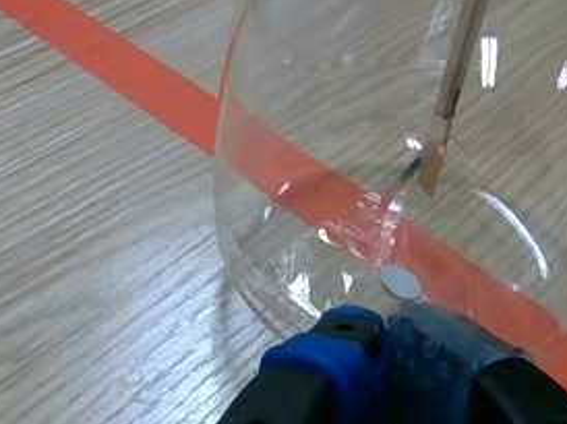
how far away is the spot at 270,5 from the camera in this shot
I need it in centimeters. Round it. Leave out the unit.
15
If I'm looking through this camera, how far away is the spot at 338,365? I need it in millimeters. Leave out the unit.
106
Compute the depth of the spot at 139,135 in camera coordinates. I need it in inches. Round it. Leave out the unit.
9
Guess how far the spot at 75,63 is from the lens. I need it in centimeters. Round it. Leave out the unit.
26
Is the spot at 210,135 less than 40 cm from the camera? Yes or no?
yes
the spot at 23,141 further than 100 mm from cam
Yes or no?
yes
